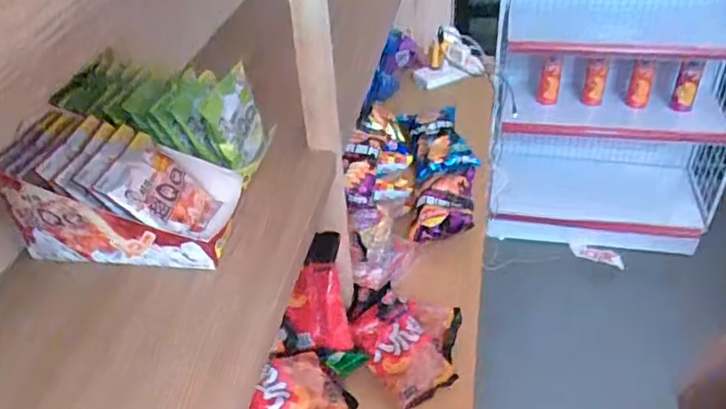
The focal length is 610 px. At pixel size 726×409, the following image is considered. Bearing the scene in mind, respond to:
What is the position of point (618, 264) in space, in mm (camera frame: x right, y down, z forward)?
(944, 220, 2227)

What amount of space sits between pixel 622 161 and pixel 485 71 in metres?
0.944

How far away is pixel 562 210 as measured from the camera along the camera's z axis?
241.5cm

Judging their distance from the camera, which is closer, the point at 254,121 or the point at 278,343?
the point at 254,121

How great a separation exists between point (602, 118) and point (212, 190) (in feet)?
5.920

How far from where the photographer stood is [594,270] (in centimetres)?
214.8

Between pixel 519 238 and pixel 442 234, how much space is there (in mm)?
1309

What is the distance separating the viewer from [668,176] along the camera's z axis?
2396 mm

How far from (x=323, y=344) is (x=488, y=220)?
1.520 meters

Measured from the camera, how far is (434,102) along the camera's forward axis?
5.777ft

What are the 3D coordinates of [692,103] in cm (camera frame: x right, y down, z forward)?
(110.1, -33.5, 202.1)

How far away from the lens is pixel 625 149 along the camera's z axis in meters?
2.330

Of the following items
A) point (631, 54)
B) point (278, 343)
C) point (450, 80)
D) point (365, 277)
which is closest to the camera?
point (278, 343)

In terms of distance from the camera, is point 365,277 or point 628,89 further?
point 628,89

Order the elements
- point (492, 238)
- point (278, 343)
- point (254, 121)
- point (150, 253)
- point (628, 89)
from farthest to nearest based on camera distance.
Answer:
point (492, 238) → point (628, 89) → point (278, 343) → point (254, 121) → point (150, 253)

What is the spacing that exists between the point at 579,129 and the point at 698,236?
0.554 metres

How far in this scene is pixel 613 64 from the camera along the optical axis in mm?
1948

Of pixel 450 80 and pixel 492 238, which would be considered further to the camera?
pixel 492 238

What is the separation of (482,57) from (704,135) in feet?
2.874

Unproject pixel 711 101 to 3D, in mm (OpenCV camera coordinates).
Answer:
(1139, -336, 1978)

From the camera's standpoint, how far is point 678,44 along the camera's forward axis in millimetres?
1904

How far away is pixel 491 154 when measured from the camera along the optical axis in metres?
2.067

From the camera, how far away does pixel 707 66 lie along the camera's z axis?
1892 mm
